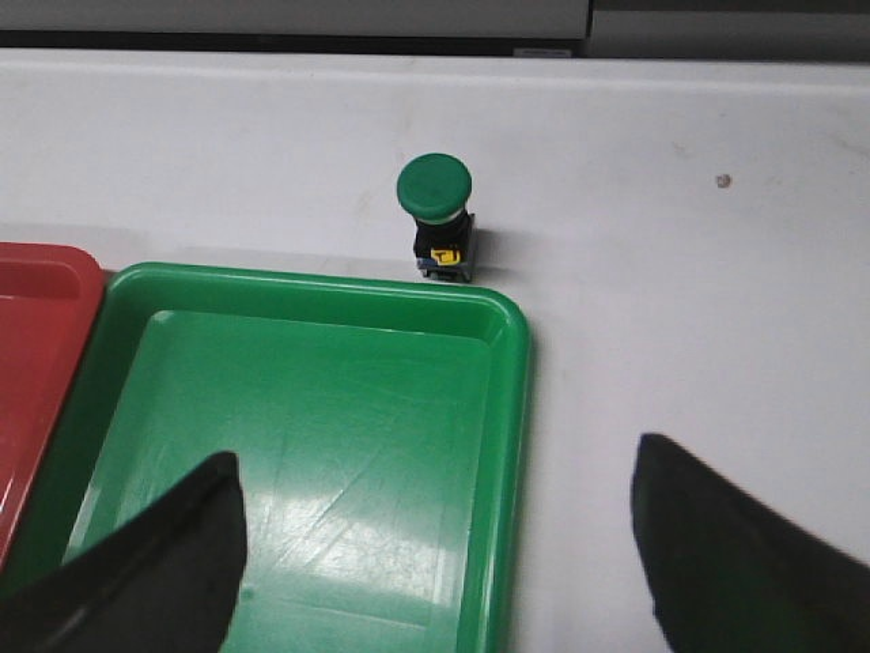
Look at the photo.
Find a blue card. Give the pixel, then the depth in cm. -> No blue card in view, so I can't say.
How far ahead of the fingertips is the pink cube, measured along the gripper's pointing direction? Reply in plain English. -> I can't answer that: there isn't a pink cube in the photo.
How far away along the pointing direction is the green button from the gripper fingertips? Reply in plain English. -> 22.9cm ahead.
